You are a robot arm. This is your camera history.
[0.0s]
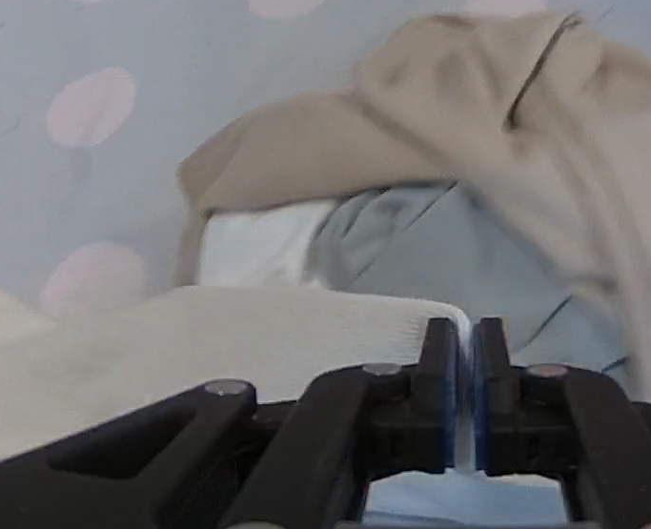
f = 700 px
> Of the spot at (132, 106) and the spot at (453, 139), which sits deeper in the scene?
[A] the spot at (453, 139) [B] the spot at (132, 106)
B
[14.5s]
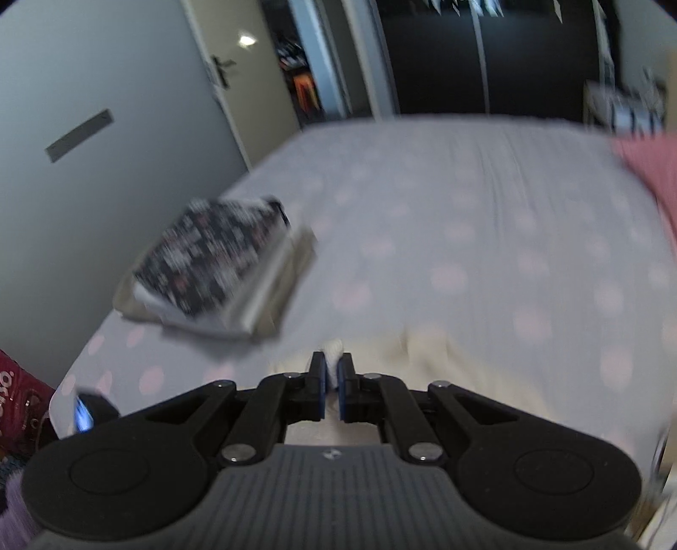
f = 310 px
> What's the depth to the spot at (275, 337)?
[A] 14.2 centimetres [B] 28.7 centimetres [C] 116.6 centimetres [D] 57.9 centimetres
D
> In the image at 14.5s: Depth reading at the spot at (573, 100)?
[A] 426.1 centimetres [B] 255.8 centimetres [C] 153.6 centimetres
C
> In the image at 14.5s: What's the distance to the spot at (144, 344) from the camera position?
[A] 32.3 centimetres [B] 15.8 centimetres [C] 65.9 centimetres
C
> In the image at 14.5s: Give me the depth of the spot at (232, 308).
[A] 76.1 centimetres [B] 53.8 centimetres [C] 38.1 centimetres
B
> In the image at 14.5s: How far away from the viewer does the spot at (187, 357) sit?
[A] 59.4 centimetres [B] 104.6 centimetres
A
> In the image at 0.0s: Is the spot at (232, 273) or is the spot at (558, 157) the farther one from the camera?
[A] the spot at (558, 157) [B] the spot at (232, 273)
B
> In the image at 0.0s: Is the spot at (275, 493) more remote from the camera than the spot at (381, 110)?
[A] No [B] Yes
A
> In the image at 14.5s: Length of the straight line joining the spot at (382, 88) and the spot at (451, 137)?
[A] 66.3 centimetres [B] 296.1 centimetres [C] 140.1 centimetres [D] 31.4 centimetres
C
